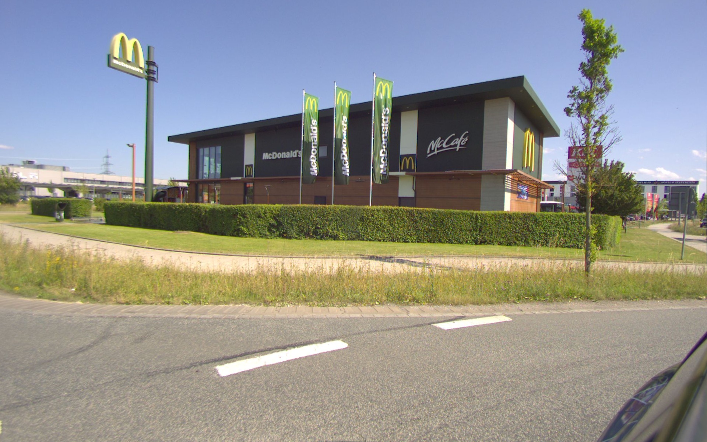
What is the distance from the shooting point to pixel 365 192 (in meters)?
29.9

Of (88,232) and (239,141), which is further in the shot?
(239,141)

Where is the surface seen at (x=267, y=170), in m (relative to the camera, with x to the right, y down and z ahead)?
(-8.15, -4.49, 36.85)

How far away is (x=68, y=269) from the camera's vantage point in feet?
28.5

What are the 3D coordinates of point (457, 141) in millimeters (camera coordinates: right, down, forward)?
(7463, -4966, 24966)

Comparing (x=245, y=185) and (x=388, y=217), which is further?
(x=245, y=185)

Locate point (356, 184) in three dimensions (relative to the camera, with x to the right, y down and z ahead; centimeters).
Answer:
(68, -255, 3041)

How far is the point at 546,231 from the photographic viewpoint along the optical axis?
57.6 feet

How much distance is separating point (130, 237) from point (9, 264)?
26.2 feet

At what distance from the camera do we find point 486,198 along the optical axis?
2418 centimetres

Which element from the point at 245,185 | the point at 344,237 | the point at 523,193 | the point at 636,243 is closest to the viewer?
the point at 344,237

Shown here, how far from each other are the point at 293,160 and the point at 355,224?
19.5m

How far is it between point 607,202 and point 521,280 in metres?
32.7

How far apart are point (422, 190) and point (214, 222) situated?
15091mm

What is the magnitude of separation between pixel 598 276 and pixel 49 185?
330 feet

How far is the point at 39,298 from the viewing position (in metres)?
6.84

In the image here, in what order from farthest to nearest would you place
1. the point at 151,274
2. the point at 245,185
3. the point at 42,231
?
the point at 245,185, the point at 42,231, the point at 151,274

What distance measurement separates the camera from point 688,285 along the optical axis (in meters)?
8.28

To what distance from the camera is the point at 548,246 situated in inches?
680

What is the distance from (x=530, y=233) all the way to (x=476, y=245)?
3.20 meters

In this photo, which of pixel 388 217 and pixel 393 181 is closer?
pixel 388 217

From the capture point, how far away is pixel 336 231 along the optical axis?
16.9 meters

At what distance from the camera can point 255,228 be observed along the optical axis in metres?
16.9
